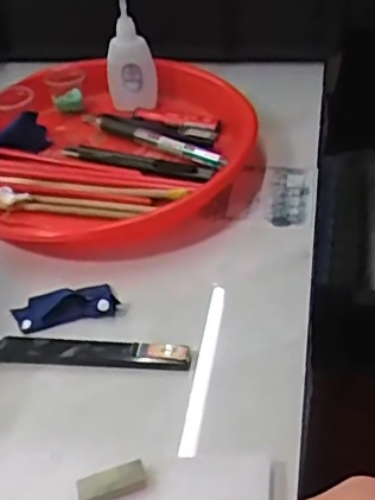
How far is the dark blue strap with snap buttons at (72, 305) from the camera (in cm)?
43.6
